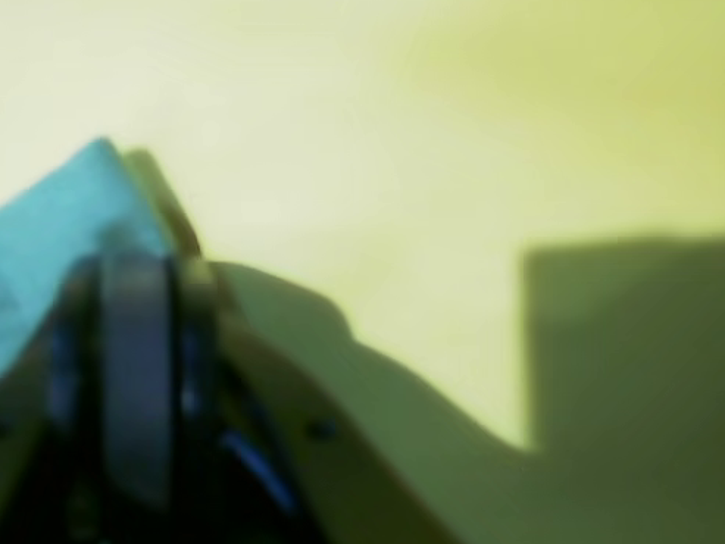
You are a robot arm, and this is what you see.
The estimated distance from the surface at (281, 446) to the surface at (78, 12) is 8.4 centimetres.
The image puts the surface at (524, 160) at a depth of 12.7 centimetres.
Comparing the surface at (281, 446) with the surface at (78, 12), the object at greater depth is the surface at (78, 12).
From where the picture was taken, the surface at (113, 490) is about 8.7 centimetres away.
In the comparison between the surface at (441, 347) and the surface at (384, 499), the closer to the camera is the surface at (384, 499).
